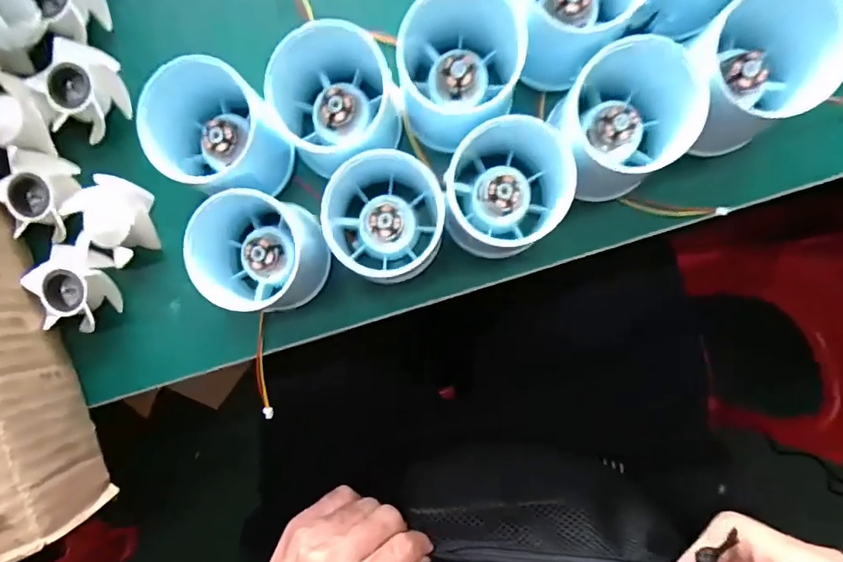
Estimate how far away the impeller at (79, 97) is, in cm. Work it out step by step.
Edge pixels: (48, 63), (131, 117)
Actual size ≈ 5.0 cm
Size in pixels = √((131 - 48)² + (117 - 63)²) = 99 px
Focal length ≈ 500 px
Distance from the camera = focal length × actual size / size in pixels = 500 × 5.0 / 99 = 25.3 cm
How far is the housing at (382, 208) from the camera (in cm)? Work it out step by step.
Edge pixels: (382, 149), (382, 283)
Actual size ≈ 6.1 cm
Size in pixels = 283 - 149 = 134 px
Distance from the camera = focal length × actual size / size in pixels = 500 × 6.1 / 134 = 22.8 cm
